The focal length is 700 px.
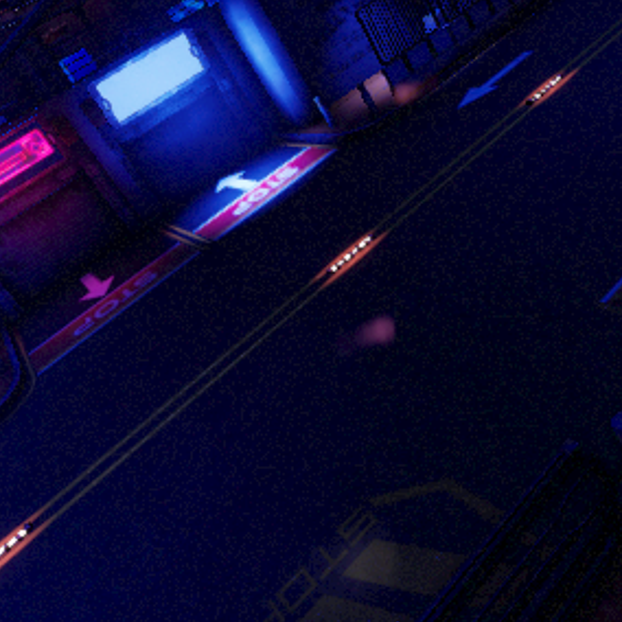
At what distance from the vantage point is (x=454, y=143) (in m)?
15.5

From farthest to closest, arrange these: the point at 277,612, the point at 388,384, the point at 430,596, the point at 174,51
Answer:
1. the point at 174,51
2. the point at 388,384
3. the point at 277,612
4. the point at 430,596

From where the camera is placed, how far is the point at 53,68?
26309 mm

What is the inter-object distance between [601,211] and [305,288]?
582 centimetres

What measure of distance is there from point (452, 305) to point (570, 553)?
4.79 metres

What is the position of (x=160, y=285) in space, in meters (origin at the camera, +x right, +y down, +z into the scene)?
(-3.66, -0.77, 18.22)

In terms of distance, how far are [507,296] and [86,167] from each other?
1628cm

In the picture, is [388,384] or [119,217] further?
[119,217]

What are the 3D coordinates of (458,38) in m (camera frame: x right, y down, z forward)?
(4.49, -8.32, 19.94)

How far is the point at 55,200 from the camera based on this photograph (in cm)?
2265

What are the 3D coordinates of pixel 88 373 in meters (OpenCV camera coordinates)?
(-4.67, 1.17, 16.16)

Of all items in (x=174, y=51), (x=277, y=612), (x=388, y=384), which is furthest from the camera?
(x=174, y=51)

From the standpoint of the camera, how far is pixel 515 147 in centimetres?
1367

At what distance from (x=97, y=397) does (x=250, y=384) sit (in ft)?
14.1

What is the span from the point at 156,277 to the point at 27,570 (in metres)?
8.78

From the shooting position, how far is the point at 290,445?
403 inches

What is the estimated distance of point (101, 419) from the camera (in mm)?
14056

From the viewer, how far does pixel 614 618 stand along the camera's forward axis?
229 inches

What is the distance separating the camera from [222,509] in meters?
10.0

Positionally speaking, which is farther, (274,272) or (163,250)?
(163,250)

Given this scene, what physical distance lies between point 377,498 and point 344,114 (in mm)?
15320

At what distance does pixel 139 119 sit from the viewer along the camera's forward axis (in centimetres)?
2245
